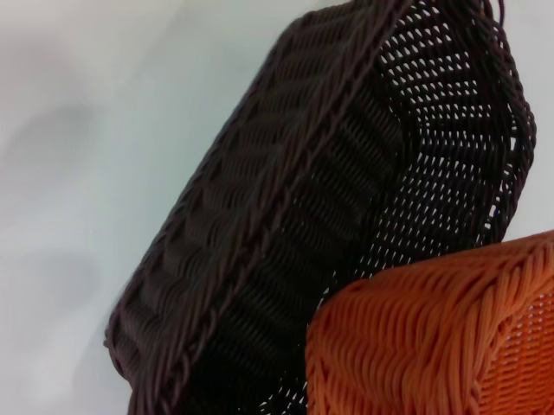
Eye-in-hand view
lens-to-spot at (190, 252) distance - 24.1 centimeters
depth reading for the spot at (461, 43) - 33.0 centimeters
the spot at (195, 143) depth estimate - 29.8 centimeters
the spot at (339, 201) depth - 37.4 centimeters
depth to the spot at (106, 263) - 27.5 centimeters
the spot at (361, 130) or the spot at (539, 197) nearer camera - the spot at (361, 130)
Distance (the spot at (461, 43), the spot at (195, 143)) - 17.7 centimeters
